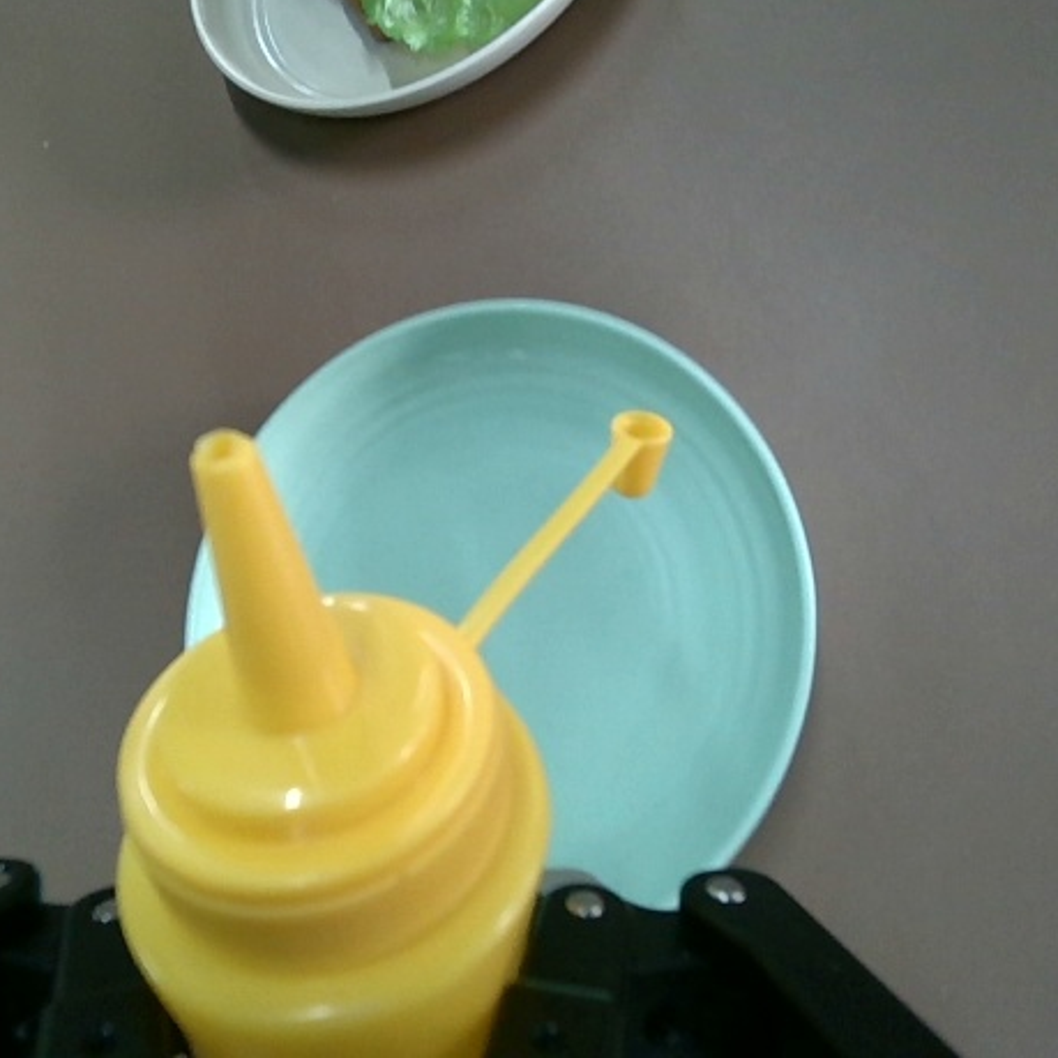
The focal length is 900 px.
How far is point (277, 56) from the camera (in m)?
0.37
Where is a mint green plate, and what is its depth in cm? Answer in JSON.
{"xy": [641, 646], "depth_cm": 25.8}
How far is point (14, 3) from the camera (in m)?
0.47
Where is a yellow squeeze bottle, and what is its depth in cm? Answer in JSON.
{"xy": [330, 828], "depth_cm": 8.9}
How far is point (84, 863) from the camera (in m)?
0.32
